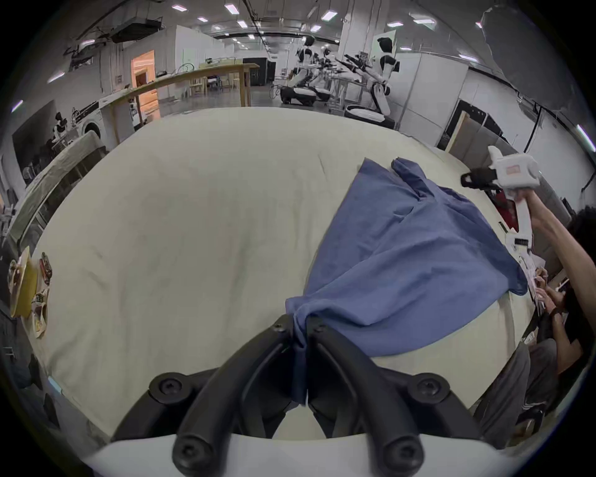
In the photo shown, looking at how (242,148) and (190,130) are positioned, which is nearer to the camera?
(242,148)

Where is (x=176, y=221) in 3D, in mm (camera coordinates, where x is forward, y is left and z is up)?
(212, 174, 25)

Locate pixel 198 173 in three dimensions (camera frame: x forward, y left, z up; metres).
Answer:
(0.293, 0.194, 0.128)

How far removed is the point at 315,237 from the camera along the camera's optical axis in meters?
0.224

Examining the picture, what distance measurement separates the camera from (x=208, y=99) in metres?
3.595

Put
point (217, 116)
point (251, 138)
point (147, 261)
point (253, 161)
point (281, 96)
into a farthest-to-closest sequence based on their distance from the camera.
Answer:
point (281, 96), point (217, 116), point (251, 138), point (253, 161), point (147, 261)

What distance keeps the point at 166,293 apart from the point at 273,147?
0.378 meters

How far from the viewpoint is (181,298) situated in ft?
0.491

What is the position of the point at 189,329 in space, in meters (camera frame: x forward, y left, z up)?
(0.133, 0.103, -0.085)

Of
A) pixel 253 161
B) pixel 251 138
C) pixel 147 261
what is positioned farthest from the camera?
pixel 251 138

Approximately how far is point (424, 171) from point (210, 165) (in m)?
0.625

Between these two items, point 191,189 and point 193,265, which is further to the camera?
point 191,189

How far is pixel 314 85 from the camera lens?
3.396 meters

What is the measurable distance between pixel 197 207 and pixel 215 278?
12.6cm

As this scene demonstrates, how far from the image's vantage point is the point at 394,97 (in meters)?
2.417

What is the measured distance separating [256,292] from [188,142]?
0.487m

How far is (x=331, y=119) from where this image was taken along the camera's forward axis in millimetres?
690

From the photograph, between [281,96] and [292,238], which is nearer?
[292,238]

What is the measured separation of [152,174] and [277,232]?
0.332 m

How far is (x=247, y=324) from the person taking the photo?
5.79 inches

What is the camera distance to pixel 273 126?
511 mm

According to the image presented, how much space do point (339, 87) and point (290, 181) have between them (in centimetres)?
422.1

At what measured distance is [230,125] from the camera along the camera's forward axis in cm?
49.9
